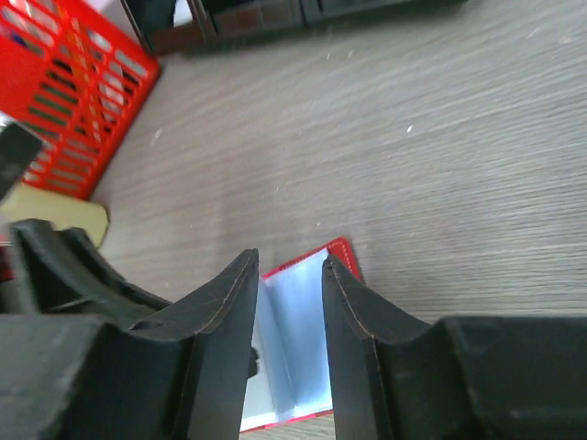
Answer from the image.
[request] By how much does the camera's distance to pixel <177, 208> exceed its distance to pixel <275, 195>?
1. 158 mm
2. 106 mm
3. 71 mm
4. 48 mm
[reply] 3. 71 mm
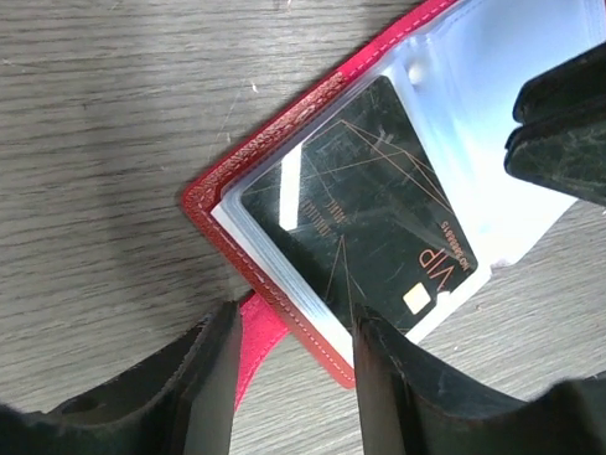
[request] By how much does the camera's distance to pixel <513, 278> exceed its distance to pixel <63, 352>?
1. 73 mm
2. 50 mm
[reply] 1. 73 mm
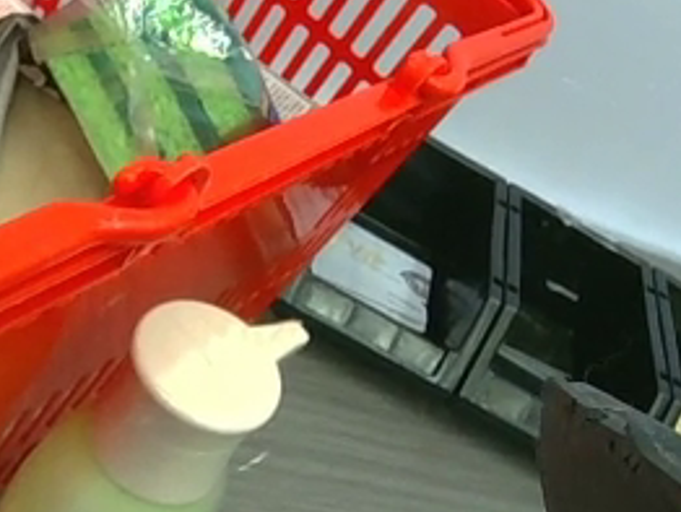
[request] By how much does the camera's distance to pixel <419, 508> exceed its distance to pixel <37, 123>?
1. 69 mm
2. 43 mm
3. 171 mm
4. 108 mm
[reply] 3. 171 mm
